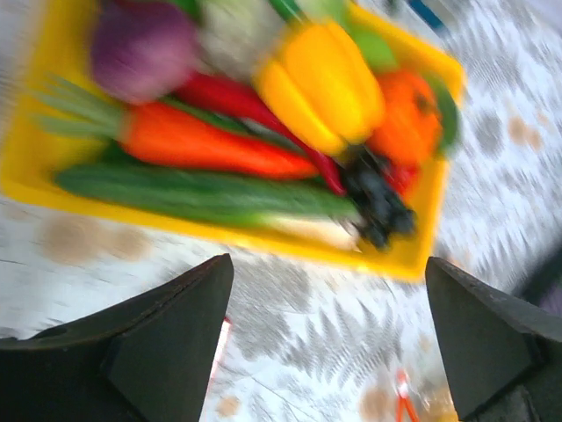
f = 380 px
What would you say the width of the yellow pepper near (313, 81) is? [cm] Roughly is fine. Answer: 9 cm.
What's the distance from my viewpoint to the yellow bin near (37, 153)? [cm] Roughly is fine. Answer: 26 cm.
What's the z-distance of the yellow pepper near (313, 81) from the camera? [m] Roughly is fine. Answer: 0.25 m.
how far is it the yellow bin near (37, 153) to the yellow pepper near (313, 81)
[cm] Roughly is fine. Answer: 20 cm.
